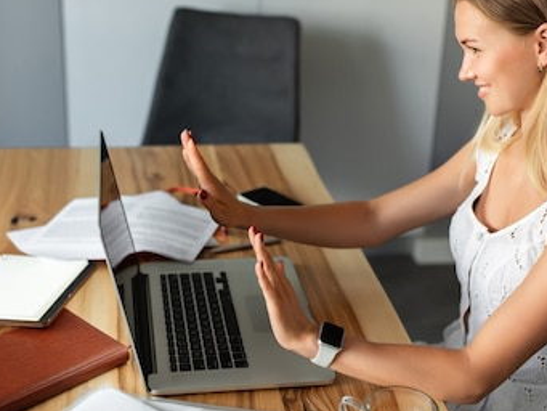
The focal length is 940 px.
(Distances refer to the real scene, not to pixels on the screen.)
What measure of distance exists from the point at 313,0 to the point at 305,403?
1997 millimetres

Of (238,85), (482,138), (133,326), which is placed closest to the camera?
(133,326)

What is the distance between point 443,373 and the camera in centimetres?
121

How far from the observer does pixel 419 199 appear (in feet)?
5.67

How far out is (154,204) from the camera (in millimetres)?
1795

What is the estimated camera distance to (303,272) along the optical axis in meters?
1.59

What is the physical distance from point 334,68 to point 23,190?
4.77 feet

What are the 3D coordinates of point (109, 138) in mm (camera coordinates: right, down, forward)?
(-533, -217, 3054)

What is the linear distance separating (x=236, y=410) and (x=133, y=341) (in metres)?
0.15

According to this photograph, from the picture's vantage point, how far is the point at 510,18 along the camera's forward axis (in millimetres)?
1326

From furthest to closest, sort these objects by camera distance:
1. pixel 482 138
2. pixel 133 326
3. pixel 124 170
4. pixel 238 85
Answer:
pixel 238 85
pixel 124 170
pixel 482 138
pixel 133 326

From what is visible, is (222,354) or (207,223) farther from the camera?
(207,223)

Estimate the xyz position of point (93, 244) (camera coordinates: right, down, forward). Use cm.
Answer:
(-31, 7, 161)

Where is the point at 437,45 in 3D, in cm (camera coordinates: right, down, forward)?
(54, -53, 307)

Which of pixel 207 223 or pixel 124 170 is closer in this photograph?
pixel 207 223

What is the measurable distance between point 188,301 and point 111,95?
1666mm

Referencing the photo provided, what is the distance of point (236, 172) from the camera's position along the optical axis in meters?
2.03

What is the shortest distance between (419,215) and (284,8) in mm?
1423

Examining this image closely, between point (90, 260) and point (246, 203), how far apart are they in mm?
297

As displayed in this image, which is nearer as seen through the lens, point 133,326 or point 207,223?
point 133,326

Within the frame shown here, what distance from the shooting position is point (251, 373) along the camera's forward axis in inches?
49.5

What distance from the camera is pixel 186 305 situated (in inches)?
56.7

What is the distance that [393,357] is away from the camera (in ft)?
3.94
